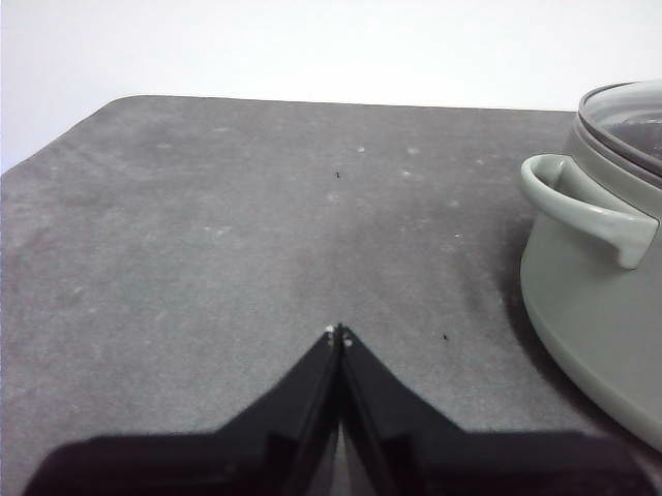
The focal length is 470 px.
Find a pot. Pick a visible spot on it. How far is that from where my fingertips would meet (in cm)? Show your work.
Where the fingertips would meet: at (338, 343), depth ≈ 13.3 cm
Pot: at (605, 269), depth ≈ 21.8 cm
Forward = object depth − fingertip depth = 21.8 − 13.3 = 8.5 cm
Right of the fingertips ≈ 12.3 cm
Down from the fingertips ≈ -1.7 cm
Total distance = √(forward² + right² + down²) = √(8.5² + 12.3² + (-1.7)²) = 15.0 cm
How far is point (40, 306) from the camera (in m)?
0.317
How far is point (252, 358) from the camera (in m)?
0.284
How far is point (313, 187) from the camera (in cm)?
48.3
